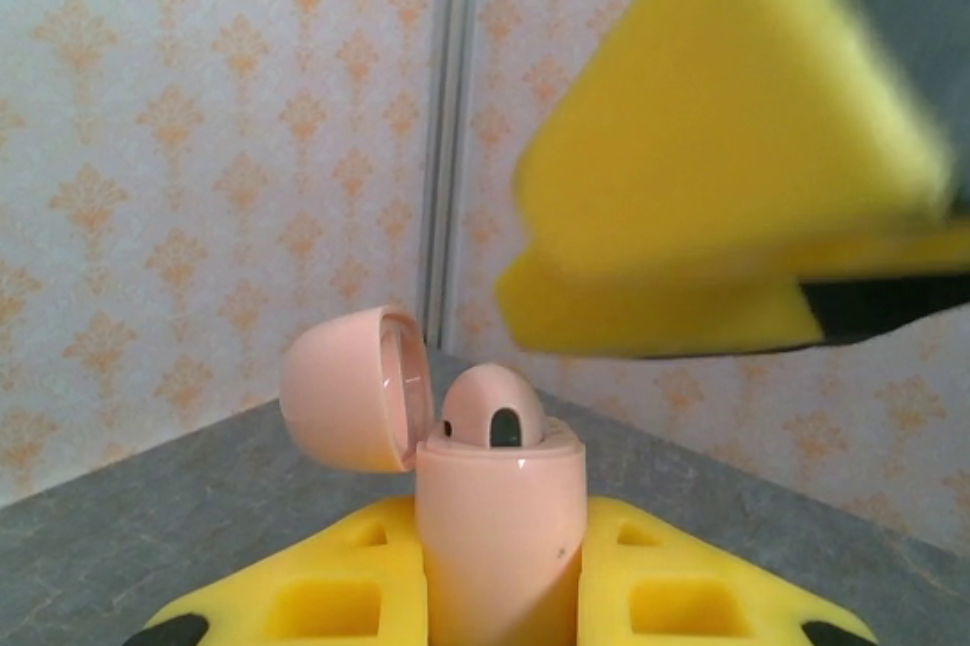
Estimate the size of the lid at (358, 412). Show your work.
Actual size ≈ 1.8 cm
Endpoints: (344, 316), (367, 471)
Apparent size = √((367 - 344)² + (471 - 316)²) = 157 px
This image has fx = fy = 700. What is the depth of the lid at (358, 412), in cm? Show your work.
Distance = focal length × actual size / apparent size = 700 × 1.8 / 157 = 8.0 cm
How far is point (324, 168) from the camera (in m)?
0.747
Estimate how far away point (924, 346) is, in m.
0.619
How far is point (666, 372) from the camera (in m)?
0.769
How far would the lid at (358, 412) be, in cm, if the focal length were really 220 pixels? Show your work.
Distance = focal length × actual size / apparent size = 220 × 1.8 / 157 = 2.5 cm
